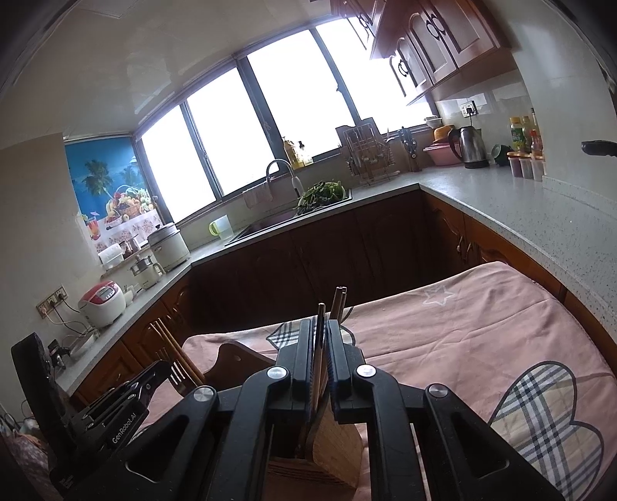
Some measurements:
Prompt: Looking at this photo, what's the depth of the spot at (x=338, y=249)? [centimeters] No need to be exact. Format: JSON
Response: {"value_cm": 124}

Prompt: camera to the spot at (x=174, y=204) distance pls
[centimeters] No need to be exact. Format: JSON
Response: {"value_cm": 205}

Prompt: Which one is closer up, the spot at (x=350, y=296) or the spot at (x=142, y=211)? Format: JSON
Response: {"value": "spot at (x=350, y=296)"}

